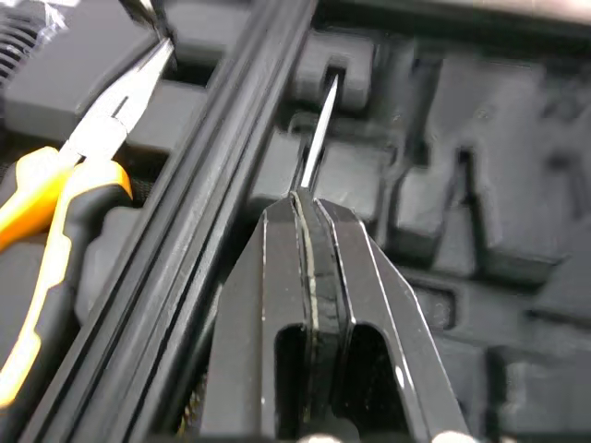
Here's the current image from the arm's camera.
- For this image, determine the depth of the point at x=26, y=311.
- The depth is 9.1 cm.
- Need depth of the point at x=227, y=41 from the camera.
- The point at x=227, y=41 sits about 13.9 cm away.
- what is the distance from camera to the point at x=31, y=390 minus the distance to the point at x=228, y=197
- Around -2.6 cm, I think.
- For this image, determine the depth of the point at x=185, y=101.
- Maybe 12.7 cm.
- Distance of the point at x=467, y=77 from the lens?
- Somewhere near 14.0 cm.
